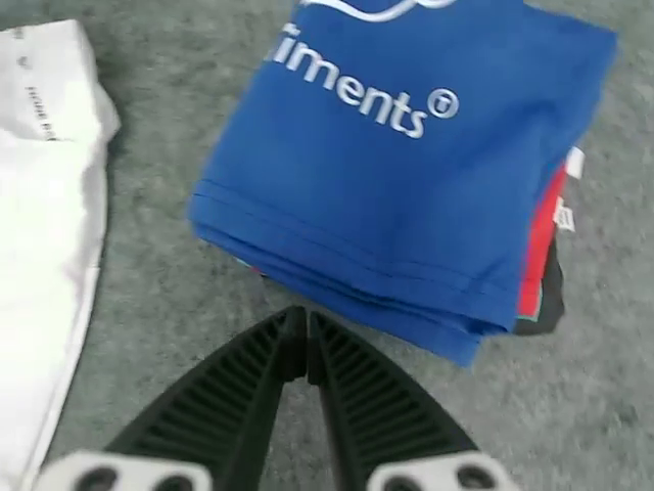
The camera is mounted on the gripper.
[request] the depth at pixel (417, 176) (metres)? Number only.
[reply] 0.202
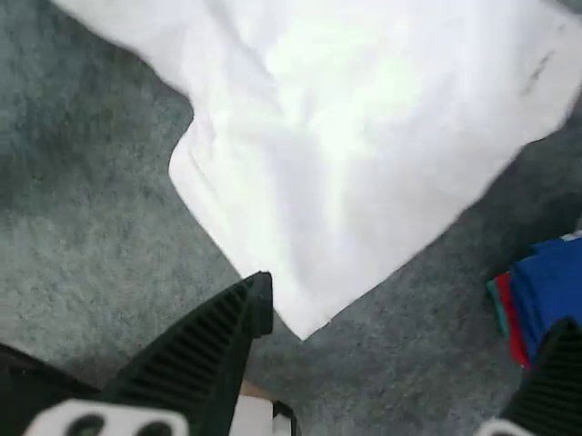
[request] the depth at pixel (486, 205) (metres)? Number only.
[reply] 0.247
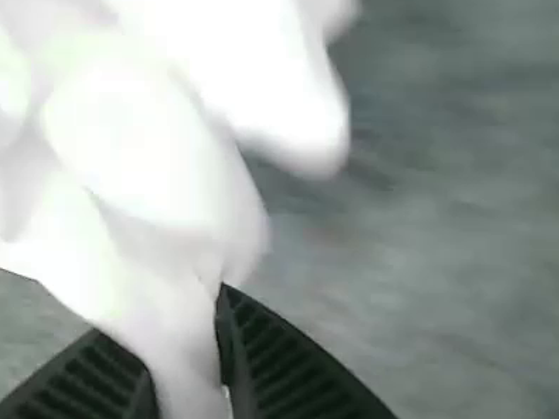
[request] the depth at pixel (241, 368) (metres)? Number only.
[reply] 0.106
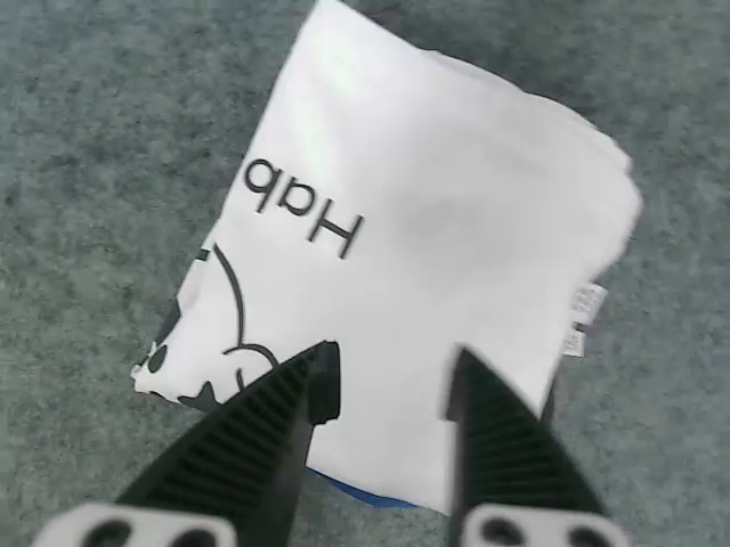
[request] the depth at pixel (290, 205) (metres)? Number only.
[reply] 0.211
